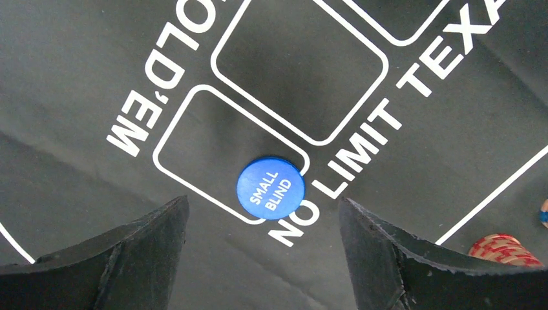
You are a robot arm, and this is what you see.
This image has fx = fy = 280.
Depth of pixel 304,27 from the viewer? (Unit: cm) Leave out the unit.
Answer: 16.3
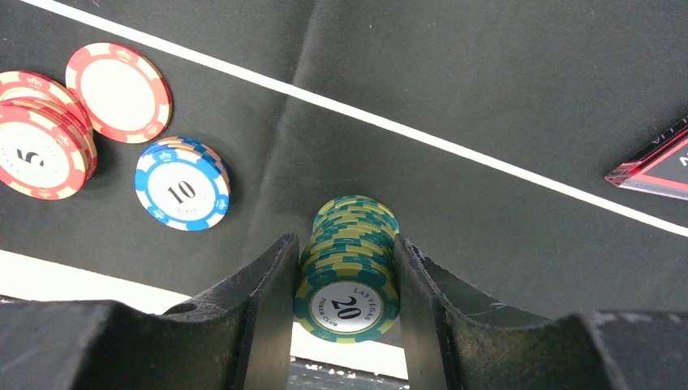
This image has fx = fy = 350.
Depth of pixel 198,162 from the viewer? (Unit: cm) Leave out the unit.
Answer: 14.5
